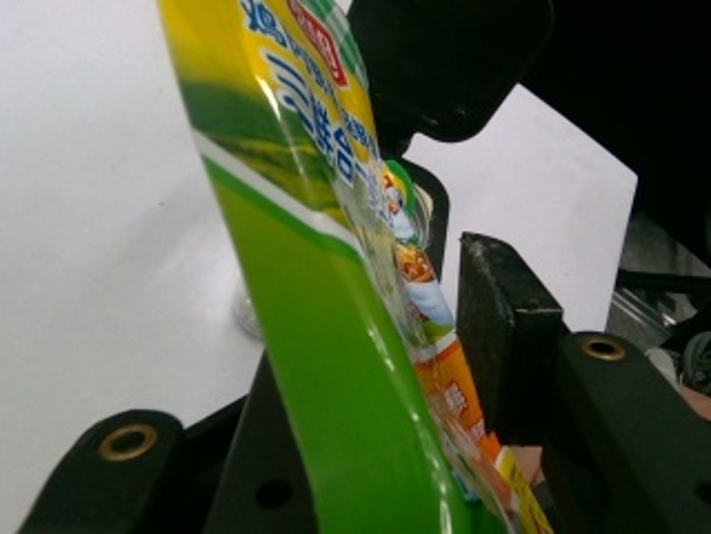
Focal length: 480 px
camera range to point column 289, row 285:
53 mm
point column 467, row 190/point column 449, row 67 farther from lens:
Point column 467, row 190
point column 9, row 132 depth value:
245 mm
